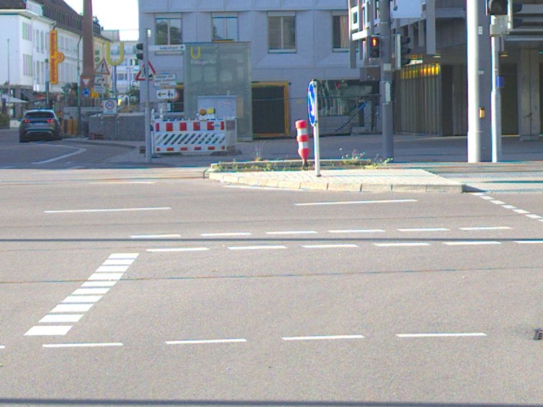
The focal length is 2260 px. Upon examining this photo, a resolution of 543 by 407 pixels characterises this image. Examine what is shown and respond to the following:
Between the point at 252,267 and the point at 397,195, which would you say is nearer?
the point at 252,267

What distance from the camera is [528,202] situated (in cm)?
2657

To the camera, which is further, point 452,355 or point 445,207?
point 445,207

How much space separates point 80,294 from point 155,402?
5.75 meters

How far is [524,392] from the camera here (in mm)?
11132

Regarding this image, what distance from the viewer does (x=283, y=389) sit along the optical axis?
11335 mm

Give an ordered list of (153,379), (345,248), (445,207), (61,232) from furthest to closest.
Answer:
(445,207) > (61,232) > (345,248) > (153,379)

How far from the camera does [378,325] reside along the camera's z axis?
14.2 metres

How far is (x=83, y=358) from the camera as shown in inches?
499

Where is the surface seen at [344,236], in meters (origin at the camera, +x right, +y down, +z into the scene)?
(0.72, 0.32, 22.12)

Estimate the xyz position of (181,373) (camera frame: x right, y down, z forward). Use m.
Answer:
(-0.47, 0.89, 12.02)

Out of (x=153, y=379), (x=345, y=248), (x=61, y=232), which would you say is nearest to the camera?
(x=153, y=379)

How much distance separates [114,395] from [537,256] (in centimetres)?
900

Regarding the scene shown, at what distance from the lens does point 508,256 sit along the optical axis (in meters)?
19.6

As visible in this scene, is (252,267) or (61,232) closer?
(252,267)

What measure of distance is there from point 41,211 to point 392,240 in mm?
6285

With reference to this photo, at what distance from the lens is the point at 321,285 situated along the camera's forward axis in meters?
17.1

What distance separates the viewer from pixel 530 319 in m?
14.8

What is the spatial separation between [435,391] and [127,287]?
621cm

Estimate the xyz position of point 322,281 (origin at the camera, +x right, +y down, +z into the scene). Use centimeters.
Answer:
(40, 60, 1756)

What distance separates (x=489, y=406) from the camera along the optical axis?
35.4 ft

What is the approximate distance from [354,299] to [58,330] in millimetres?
2620

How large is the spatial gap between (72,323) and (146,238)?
7.73 meters
